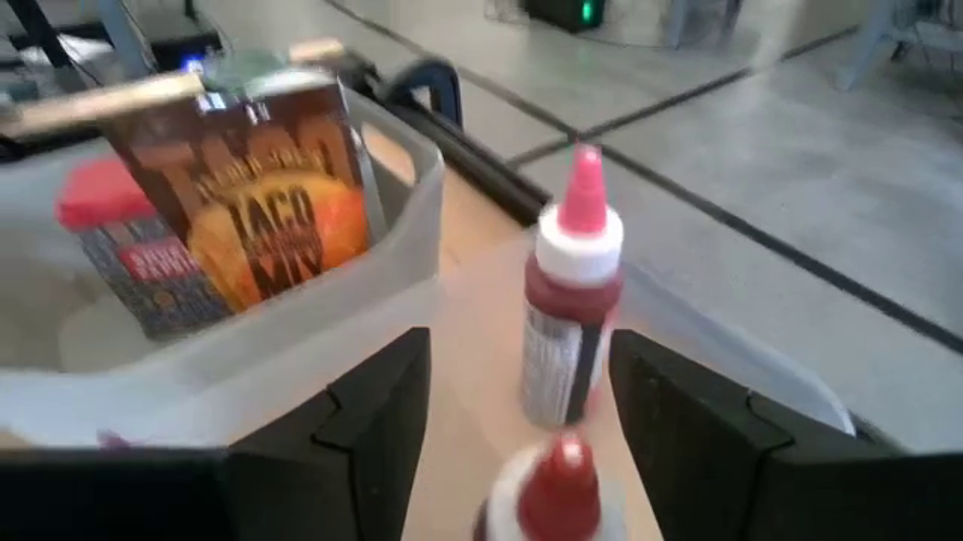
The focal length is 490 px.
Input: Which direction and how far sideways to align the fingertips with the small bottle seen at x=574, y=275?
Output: 19 millimetres to the right, approximately.
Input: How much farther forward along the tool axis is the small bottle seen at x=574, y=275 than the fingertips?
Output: Roughly 48 millimetres.
